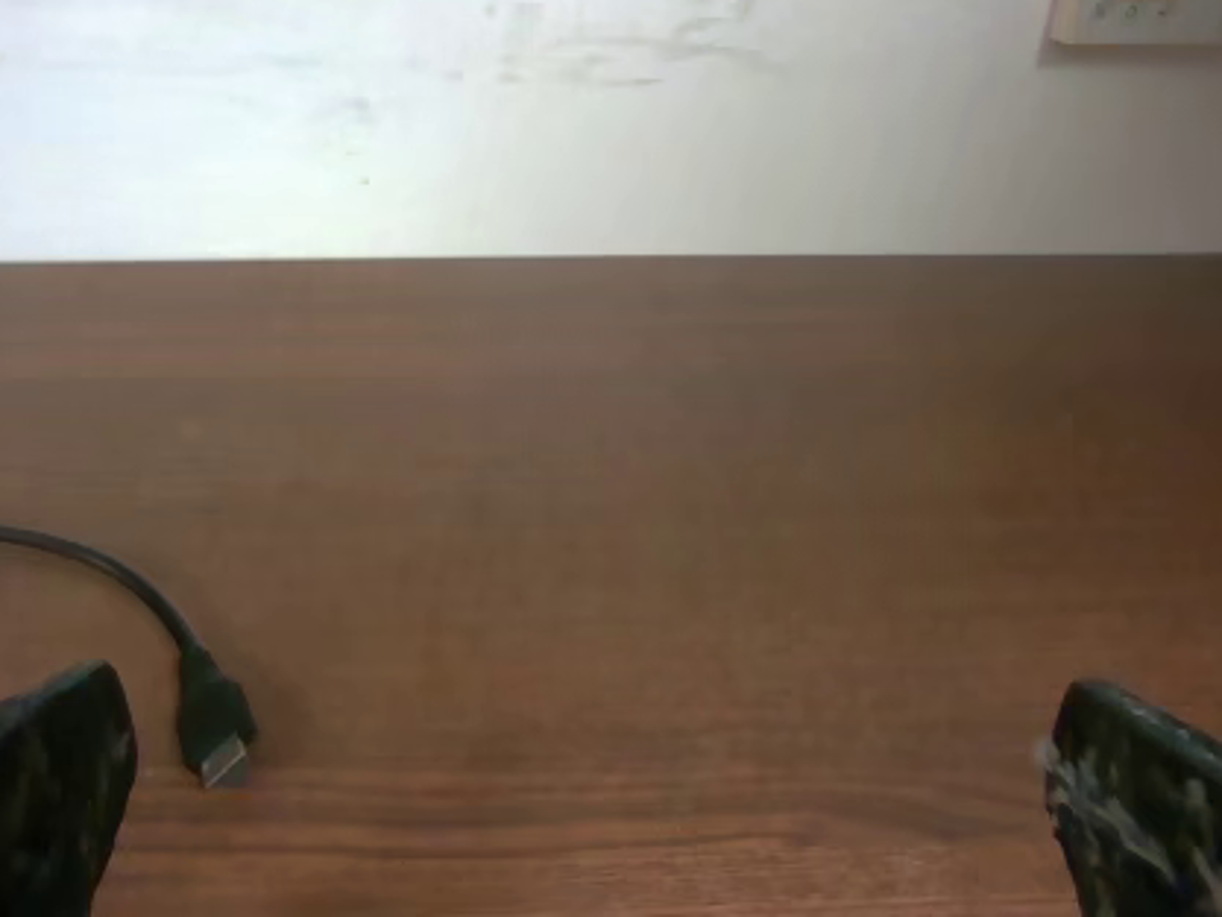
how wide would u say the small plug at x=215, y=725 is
2.4 cm
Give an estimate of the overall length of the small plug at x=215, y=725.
3.7 cm
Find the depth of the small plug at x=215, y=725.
28.6 cm
